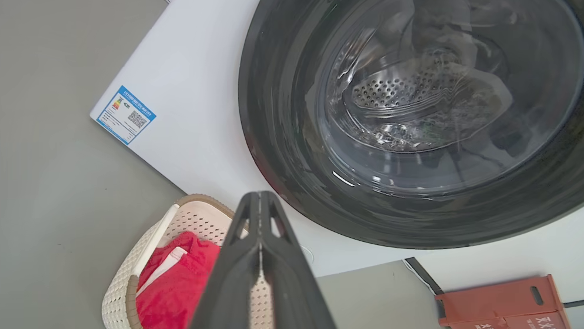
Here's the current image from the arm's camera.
- Give me the depth of pixel [246, 146]. Answer in centimetres. Just the number.
= 48.8
- Estimate the distance from the camera to pixel [348, 186]. Answer in centimetres. Just the number.
= 49.5
- closer one? pixel [72, 69] / pixel [275, 73]
= pixel [275, 73]
- What's the distance from my viewpoint to pixel [65, 251], in centimetres? Just the number.
= 37.8
- So how far away from us is pixel [206, 258] in this picture, in centimetres? Just the number.
= 47.7
